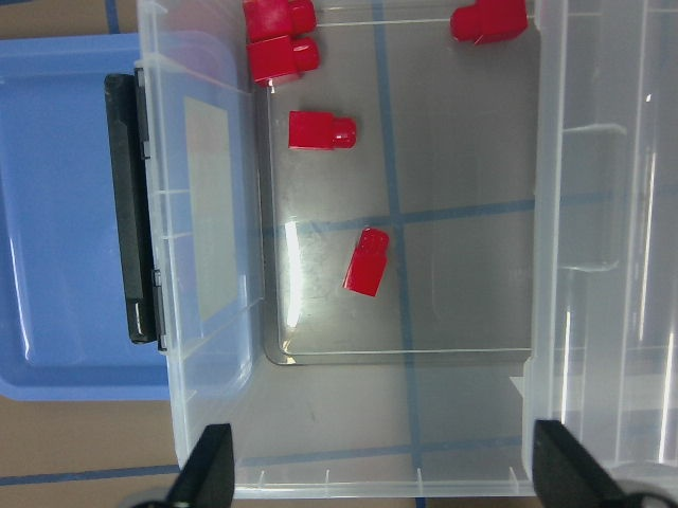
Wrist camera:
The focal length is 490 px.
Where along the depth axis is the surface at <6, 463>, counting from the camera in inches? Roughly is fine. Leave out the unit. 20
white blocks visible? No.
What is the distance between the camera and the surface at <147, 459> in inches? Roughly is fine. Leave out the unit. 20
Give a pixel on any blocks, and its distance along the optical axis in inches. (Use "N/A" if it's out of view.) <368, 261>, 17 inches
